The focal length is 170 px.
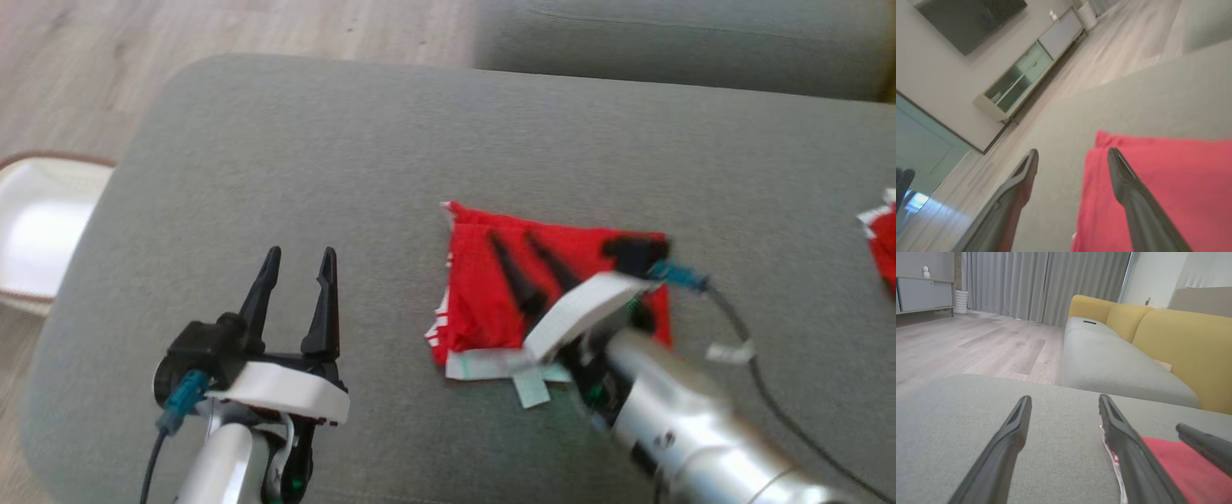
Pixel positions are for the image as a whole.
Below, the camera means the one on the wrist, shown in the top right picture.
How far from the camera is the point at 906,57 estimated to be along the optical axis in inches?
70.64

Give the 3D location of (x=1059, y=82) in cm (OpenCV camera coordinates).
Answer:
(-5.1, -53.2, 215.5)

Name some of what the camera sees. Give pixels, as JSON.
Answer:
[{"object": "garment", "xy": [1196, 189]}]

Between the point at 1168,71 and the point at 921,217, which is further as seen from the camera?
the point at 921,217

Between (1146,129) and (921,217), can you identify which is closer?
(1146,129)

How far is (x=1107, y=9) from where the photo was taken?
3459 mm

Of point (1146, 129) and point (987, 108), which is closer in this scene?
point (1146, 129)

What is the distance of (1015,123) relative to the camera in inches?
86.46

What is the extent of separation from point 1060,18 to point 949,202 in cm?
272.9

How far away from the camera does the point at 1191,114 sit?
183mm

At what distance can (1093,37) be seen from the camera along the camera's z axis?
262.4cm

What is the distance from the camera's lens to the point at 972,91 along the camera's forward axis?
2.150 meters

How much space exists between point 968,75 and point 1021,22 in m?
1.103

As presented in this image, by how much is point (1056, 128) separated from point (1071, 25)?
2734mm

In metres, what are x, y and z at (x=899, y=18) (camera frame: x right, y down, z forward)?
(-1.629, -1.063, 1.753)

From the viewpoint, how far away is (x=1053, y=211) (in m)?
0.229

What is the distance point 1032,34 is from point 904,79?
1688 mm

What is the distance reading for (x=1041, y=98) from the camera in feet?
7.261
